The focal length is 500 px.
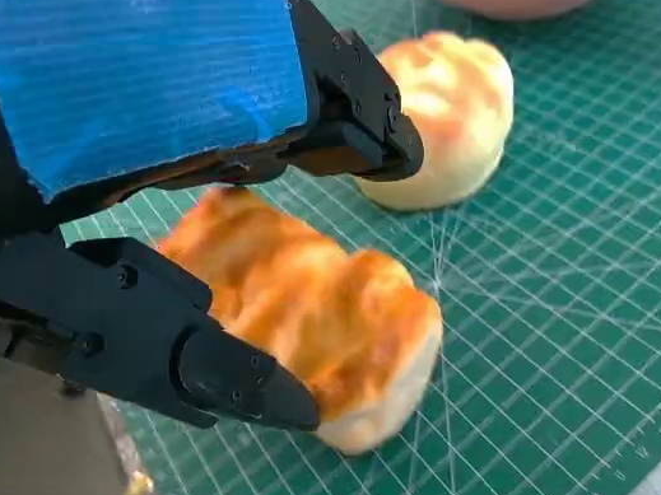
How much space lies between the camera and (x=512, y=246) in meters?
0.196

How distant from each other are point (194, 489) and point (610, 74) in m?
0.255

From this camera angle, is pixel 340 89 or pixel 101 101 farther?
pixel 340 89

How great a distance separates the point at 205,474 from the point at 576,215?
0.555ft

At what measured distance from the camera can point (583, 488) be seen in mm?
140

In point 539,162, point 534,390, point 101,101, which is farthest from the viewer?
point 539,162

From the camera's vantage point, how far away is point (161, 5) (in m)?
0.059

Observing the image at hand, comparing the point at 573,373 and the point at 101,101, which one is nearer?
the point at 101,101

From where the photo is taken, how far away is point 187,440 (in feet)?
0.582

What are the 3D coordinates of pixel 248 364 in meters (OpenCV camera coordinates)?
(-0.017, 0.024, 0.100)

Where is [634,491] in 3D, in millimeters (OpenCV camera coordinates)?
(85, 68, 137)

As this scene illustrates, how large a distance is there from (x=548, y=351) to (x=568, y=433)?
2.7cm

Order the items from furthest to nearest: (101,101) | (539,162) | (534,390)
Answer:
(539,162) > (534,390) > (101,101)

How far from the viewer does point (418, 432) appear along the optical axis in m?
0.160

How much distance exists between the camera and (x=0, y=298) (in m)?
0.066

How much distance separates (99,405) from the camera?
197 millimetres

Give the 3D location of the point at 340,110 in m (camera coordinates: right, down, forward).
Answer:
(0.002, -0.030, 0.110)

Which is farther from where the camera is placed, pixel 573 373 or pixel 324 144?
pixel 573 373

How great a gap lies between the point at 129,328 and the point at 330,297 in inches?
2.71

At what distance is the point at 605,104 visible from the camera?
0.230 metres

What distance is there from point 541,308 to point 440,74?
96 millimetres

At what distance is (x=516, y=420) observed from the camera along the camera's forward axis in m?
0.156

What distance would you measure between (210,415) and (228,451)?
88mm
